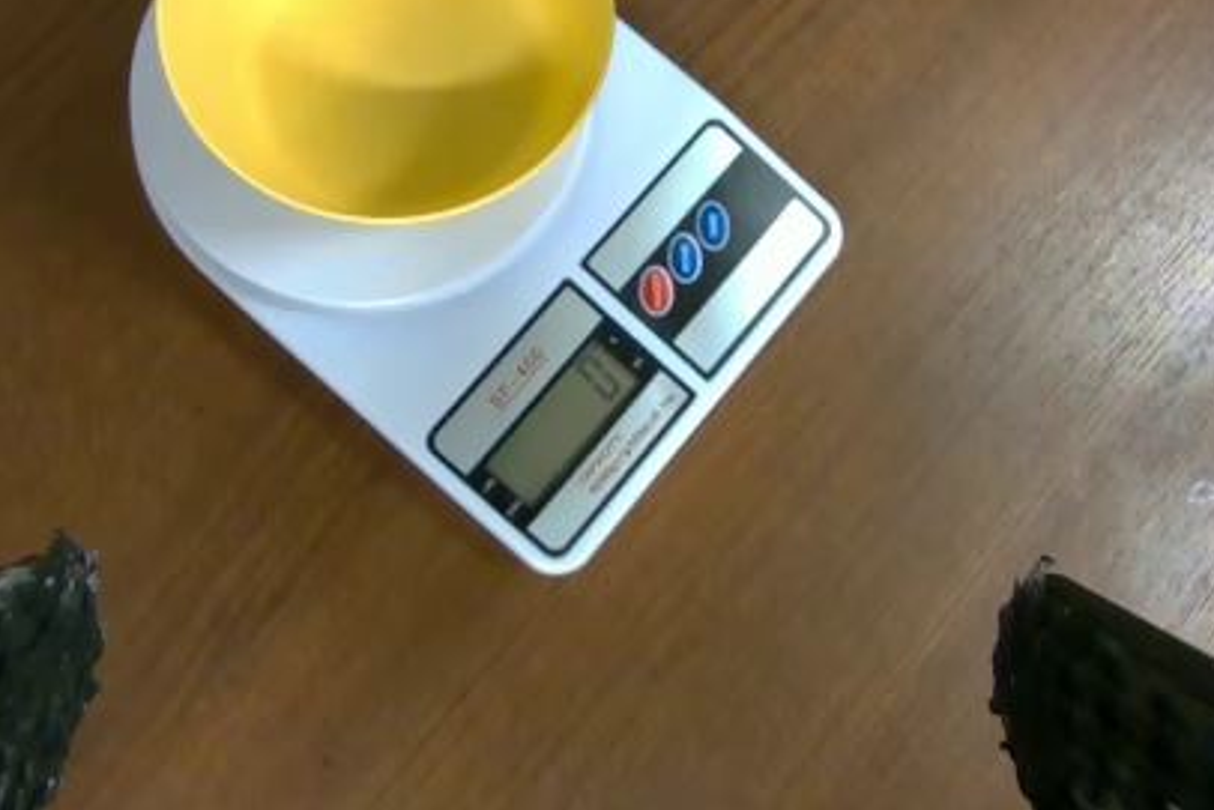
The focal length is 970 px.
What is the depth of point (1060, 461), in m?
0.331
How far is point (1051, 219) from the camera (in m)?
0.348
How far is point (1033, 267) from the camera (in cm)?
34.4
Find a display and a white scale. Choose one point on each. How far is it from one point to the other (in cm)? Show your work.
Display: pixel (584, 396), depth ~ 30.5 cm
White scale: pixel (533, 333), depth ~ 30.4 cm
Difference in the image plane ~ 2.5 cm
Depth difference = 30.5 - 30.4 = 0.1 cm
Straight-line distance = sqrt(difference in the image plane**2 + depth difference**2) = sqrt(2.5**2 + 0.1**2) = 2.5 cm
